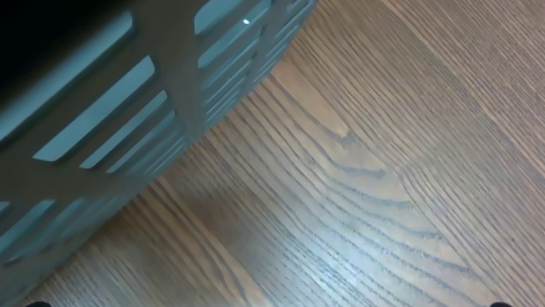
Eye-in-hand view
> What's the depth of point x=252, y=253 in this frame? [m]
Around 0.277 metres
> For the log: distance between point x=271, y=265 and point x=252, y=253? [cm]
Around 1.5 centimetres
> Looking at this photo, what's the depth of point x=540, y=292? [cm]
Around 29.8 centimetres
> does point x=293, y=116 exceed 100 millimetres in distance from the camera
Yes
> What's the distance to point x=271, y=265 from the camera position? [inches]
Around 10.9 inches
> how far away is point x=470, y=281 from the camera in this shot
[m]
Around 0.292 metres
